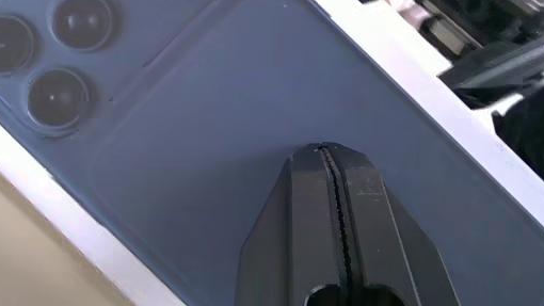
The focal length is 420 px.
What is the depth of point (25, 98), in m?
0.109
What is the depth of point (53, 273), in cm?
10.4
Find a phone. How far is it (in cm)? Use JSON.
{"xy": [145, 51], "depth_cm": 11.1}
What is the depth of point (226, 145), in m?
0.107
